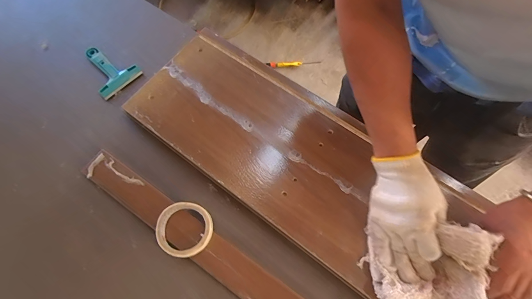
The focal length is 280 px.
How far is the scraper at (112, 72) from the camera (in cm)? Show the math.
Edge pixels: (89, 48), (120, 90)
Actual size ≈ 12.3 cm
Apparent size = √((120 - 89)² + (90 - 48)²) = 52 px
Distance = focal length · actual size / apparent size = 280 · 12.3 / 52 = 66.2 cm
